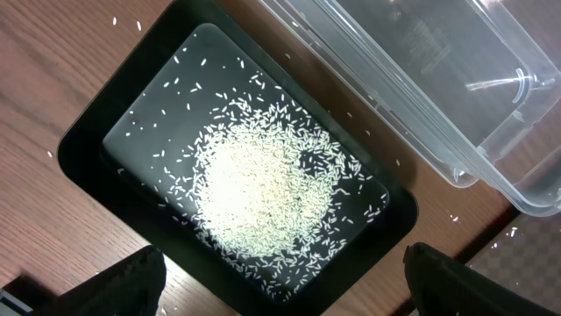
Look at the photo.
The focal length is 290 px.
If the end effector travels 80 millimeters straight along where it's pointed, does it stop short of the black tray at column 88, row 166? True or false?
True
Lateral shift needed to align the end effector with the black tray at column 88, row 166? No need to be exact.
About 177 millimeters to the left.
